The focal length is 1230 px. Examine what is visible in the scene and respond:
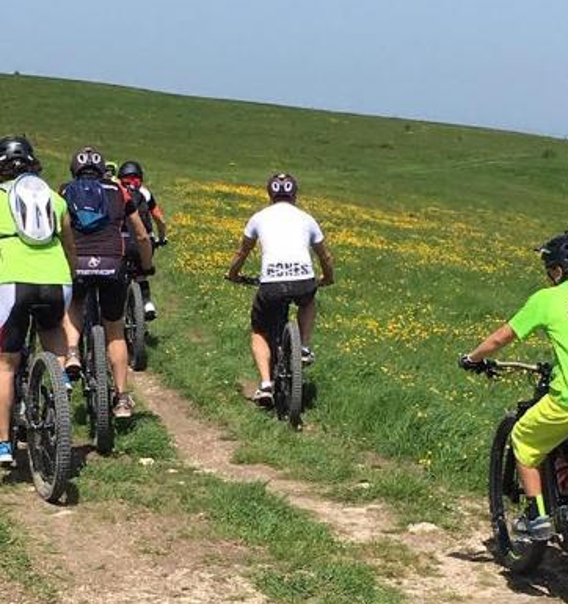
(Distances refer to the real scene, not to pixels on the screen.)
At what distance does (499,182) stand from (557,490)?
5516 centimetres

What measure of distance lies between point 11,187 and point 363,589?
13.3 ft

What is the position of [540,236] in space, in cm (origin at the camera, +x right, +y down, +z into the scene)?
(873, -229, 4268)

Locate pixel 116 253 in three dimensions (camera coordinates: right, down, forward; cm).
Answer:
(-165, -48, 1210)

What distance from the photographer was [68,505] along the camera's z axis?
9591 millimetres

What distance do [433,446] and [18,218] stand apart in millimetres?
4452

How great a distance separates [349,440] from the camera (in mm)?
12010

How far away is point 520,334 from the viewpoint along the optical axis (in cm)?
781

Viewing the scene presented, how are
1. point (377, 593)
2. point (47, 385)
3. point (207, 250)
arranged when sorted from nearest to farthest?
point (377, 593), point (47, 385), point (207, 250)

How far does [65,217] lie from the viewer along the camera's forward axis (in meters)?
9.62

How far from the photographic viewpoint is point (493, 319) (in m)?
20.5

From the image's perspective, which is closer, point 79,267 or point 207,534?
point 207,534

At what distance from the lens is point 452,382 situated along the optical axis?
46.7ft

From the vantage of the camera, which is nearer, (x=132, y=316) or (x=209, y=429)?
(x=209, y=429)

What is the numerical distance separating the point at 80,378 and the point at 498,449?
17.0 ft

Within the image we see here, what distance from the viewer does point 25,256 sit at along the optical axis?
941 centimetres

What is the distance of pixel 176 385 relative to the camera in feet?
47.6

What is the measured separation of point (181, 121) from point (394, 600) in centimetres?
7043

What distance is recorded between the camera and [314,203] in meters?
43.2

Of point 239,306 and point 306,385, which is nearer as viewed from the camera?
point 306,385

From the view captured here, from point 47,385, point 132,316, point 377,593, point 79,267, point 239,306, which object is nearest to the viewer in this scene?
point 377,593

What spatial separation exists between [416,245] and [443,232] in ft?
18.0

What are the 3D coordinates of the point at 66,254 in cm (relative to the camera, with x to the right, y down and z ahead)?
(-173, -37, 974)
